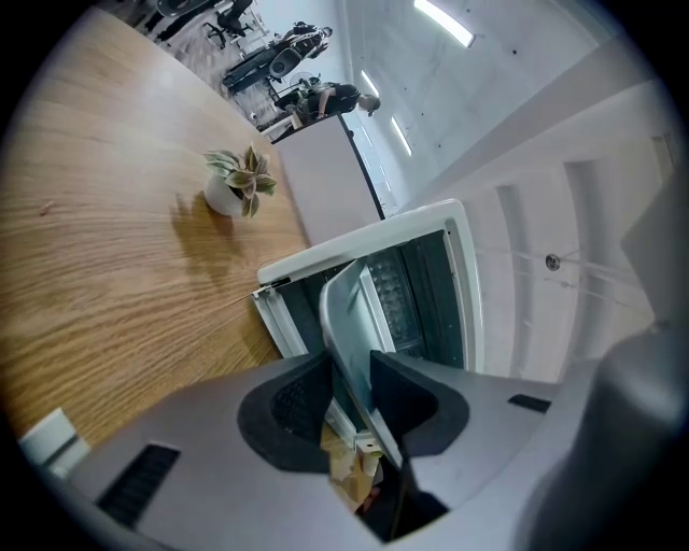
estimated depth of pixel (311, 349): 216 mm
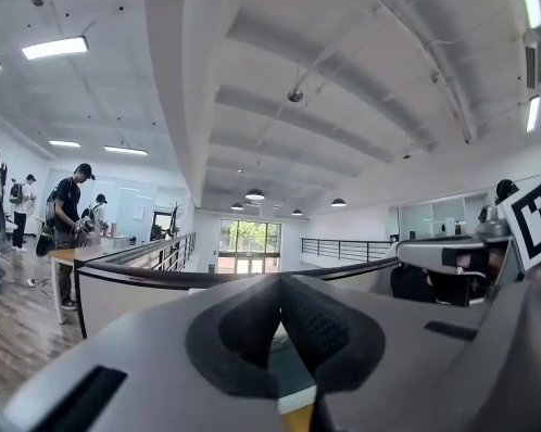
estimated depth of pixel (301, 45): 1497 mm
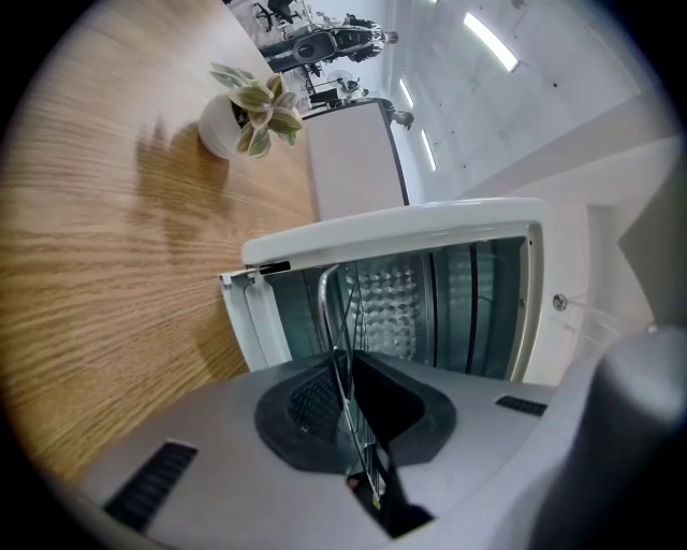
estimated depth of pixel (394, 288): 344 mm
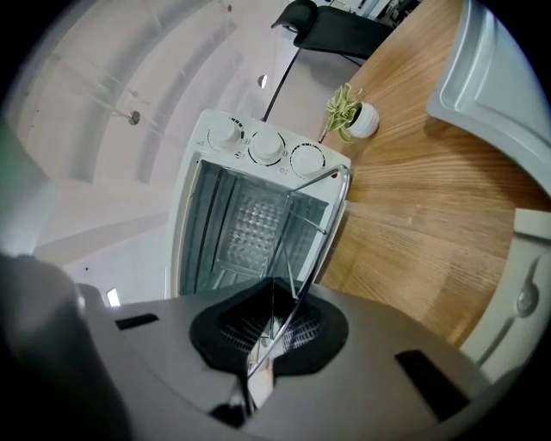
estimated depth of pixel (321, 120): 473 mm
